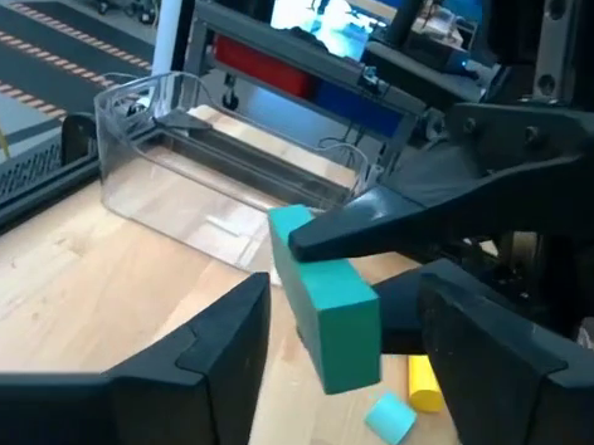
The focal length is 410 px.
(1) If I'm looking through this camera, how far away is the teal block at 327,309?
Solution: Maybe 3.5 inches.
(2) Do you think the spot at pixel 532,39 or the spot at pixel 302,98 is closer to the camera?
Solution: Pretty sure it's the spot at pixel 532,39.
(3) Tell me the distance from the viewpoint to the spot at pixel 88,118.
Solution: About 18.5 inches from the camera.
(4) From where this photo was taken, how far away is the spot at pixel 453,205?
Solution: Estimated at 4.2 inches.
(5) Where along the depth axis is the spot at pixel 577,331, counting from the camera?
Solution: About 5.1 inches.
